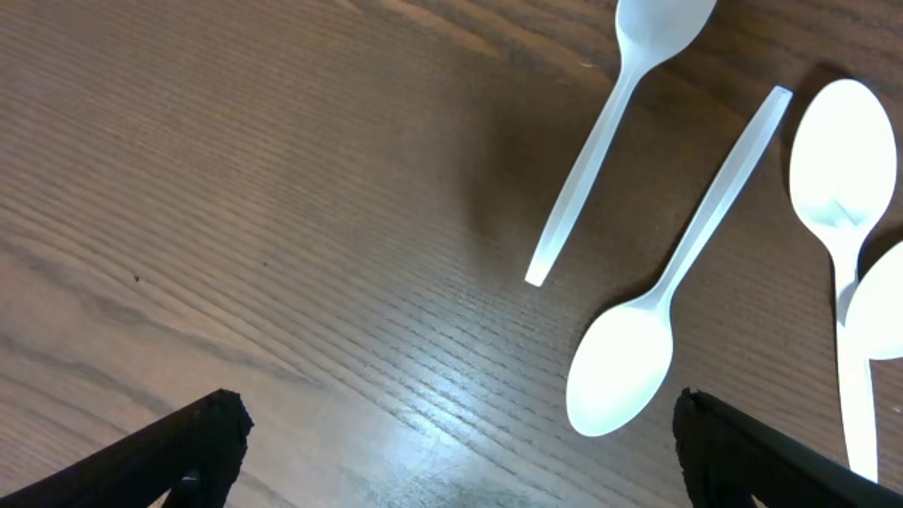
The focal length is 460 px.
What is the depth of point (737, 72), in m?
0.19
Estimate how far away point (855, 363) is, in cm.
18.8
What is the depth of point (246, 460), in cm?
24.1
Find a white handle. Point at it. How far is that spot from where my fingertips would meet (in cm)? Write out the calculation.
Where the fingertips would meet: pixel (450, 417), depth ~ 9.5 cm
White handle: pixel (738, 167), depth ~ 19.5 cm
Ahead = object depth - fingertip depth = 19.5 - 9.5 = 10.0 cm
Right of the fingertips ~ 12.2 cm
Down from the fingertips ~ -7.1 cm
Total distance = sqrt(ahead**2 + right**2 + down**2) = sqrt(10.0**2 + 12.2**2 + (-7.1)**2) = 17.3 cm
